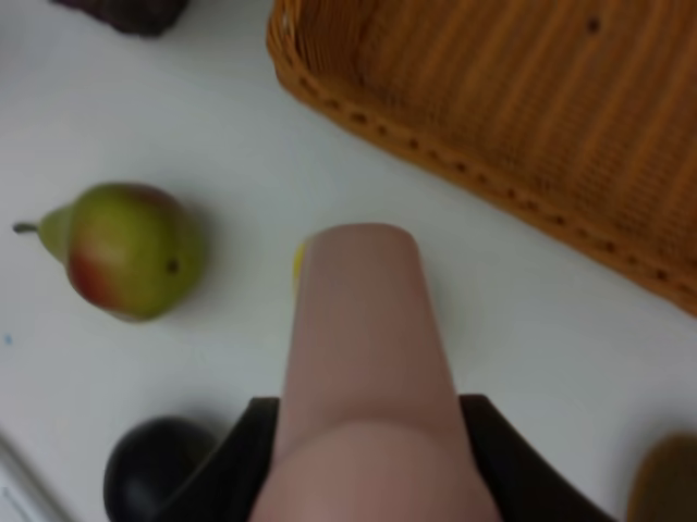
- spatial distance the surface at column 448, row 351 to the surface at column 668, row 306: 135 mm.
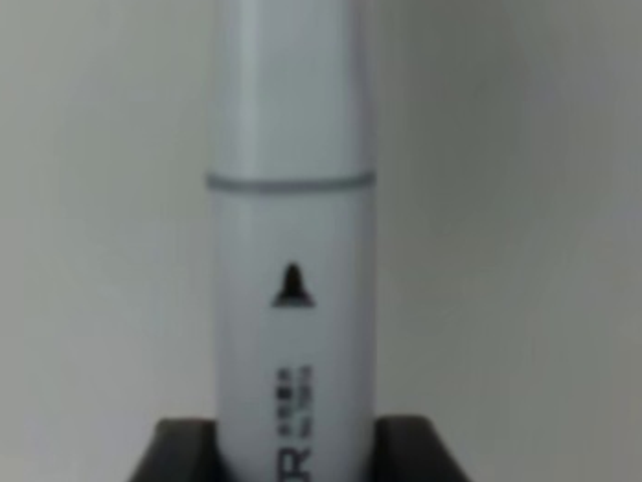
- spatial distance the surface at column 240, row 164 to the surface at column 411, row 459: 31 mm.
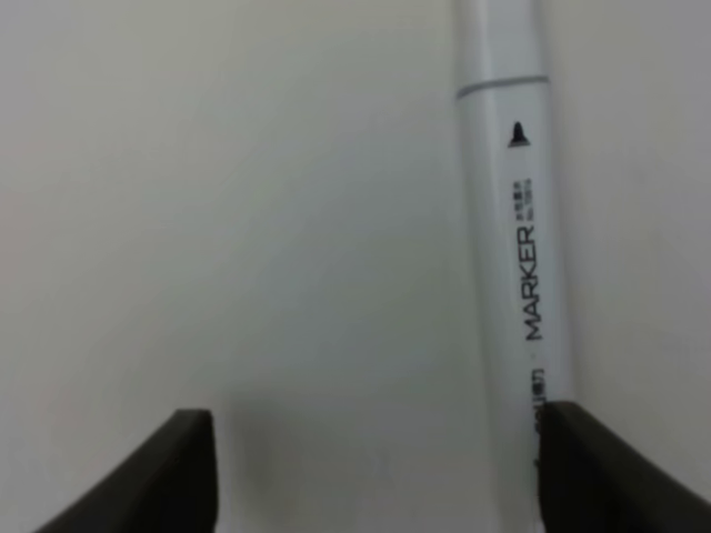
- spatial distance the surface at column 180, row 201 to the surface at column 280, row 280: 26 mm.
